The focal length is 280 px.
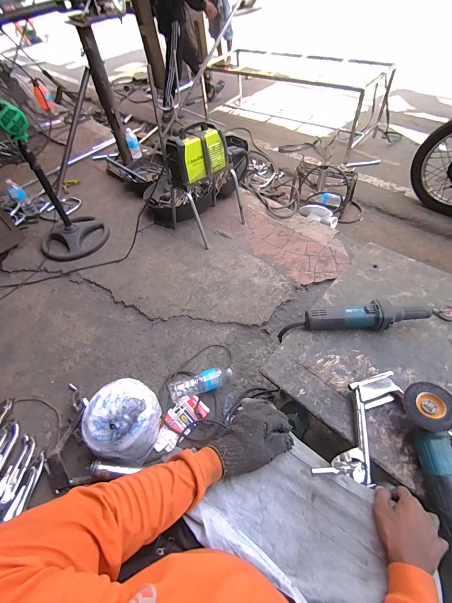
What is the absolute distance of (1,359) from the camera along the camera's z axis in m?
1.294

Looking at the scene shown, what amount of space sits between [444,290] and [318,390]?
540 millimetres

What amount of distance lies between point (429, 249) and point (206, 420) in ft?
5.370

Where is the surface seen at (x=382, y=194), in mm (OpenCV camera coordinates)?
(1104, -754, 1946)

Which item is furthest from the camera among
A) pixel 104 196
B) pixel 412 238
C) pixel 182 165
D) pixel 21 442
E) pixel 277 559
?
pixel 104 196

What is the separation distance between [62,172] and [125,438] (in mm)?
1835

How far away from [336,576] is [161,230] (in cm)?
169.8

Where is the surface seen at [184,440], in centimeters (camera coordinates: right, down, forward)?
(-15.5, 51.6, 102.3)

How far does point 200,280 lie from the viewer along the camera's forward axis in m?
1.458

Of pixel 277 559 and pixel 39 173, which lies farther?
pixel 39 173

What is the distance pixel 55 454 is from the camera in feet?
3.178

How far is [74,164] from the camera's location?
239.4 centimetres

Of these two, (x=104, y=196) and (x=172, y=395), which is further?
(x=104, y=196)

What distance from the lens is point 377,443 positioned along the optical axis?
633 mm

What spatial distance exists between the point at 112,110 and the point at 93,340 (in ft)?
5.143

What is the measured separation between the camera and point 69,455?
3.338 ft

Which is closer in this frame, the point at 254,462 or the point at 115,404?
the point at 254,462

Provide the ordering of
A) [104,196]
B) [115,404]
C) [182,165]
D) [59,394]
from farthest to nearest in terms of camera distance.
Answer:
[104,196] → [182,165] → [59,394] → [115,404]

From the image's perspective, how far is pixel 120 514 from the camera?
382 mm

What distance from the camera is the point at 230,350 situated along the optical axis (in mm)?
1239

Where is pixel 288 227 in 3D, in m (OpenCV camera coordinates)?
(0.378, -0.448, 1.658)

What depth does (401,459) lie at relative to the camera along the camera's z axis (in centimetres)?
61.5

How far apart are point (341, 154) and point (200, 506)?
245.9cm
